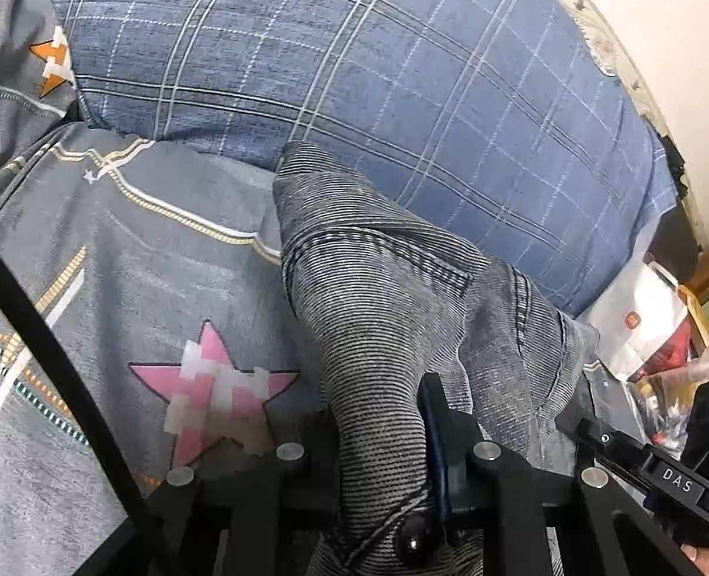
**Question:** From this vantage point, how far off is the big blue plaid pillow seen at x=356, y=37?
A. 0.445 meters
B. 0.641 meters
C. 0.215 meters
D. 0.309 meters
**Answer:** D.

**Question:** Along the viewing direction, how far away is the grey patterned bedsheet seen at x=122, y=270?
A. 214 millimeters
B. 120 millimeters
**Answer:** A.

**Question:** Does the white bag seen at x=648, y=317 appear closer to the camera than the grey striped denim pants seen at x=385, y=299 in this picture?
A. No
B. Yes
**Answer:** A.

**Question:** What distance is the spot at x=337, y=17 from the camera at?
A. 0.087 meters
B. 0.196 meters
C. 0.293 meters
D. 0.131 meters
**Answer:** C.

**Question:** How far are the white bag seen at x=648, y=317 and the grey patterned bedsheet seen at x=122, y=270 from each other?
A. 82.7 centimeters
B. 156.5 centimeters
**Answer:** A.

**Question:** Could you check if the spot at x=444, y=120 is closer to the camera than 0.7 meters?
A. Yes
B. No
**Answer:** A.

